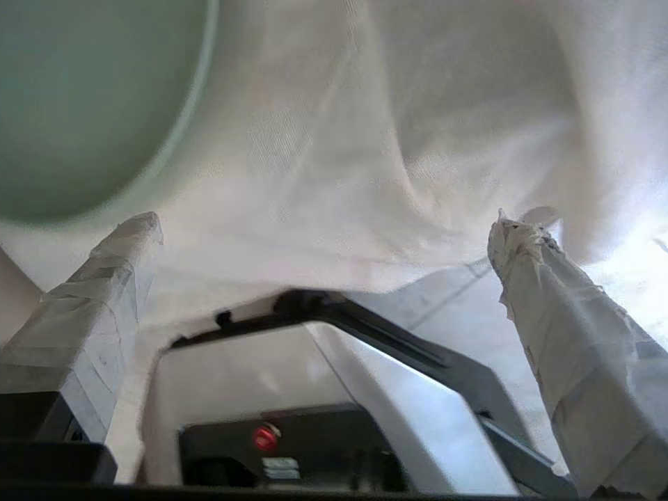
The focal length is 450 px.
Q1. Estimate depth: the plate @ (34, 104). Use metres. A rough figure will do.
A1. 0.20 metres

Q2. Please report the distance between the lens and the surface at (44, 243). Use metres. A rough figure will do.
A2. 0.22 metres

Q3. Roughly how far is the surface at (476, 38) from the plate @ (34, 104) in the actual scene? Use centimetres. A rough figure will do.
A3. 20 centimetres

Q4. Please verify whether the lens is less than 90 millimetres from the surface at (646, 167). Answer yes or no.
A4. no

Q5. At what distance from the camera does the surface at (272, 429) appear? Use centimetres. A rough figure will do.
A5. 51 centimetres

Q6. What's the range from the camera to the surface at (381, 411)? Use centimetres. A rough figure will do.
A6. 45 centimetres

